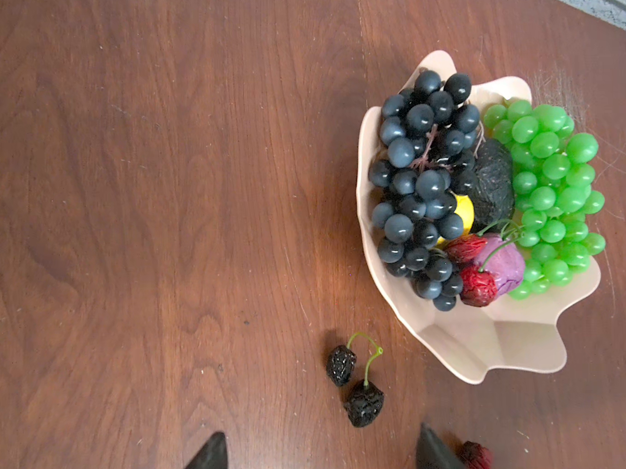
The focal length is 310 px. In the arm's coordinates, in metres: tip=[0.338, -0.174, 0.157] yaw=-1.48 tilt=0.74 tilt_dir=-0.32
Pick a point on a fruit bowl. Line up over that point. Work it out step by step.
Fruit bowl: at (505, 334)
Where the gripper would land: (252, 381)
Gap right in the picture ≈ 0.207 m
Gap up in the picture ≈ 0.030 m
Picture right, in the arm's axes = (cos(yaw), sin(yaw)) = (cos(-1.48), sin(-1.48)) = (0.091, -0.996)
Picture up, in the arm's axes = (-sin(yaw), cos(yaw)) = (0.996, 0.091)
Move = gap right * picture right + gap up * picture up = 0.207 * (0.091, -0.996) + 0.030 * (0.996, 0.091) = (0.049, -0.203) m
Goal = tip + move = (0.338, -0.174) + (0.049, -0.203) = (0.387, -0.377) m
Length of the move = sqrt(0.049^2 + (-0.203)^2) = 0.209 m
Lined up before moving (within 0.02 m)? 0.209 >= 0.02, so no
